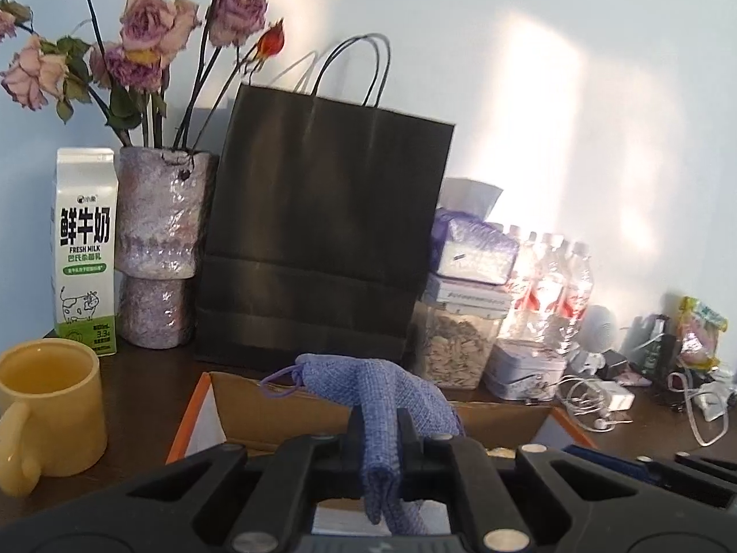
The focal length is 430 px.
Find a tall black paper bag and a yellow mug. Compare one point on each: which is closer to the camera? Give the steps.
Tall black paper bag: at (322, 227), depth ≈ 47.8 cm
Yellow mug: at (48, 408), depth ≈ 22.6 cm
Compare the depths: 22.6 < 47.8
Closer to the camera: yellow mug
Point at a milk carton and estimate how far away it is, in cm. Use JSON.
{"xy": [84, 250], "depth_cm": 37.5}
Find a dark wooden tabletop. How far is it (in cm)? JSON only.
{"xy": [155, 377], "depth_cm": 42.5}
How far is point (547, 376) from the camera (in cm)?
57.5
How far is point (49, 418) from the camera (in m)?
0.227
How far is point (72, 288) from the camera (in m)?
0.376
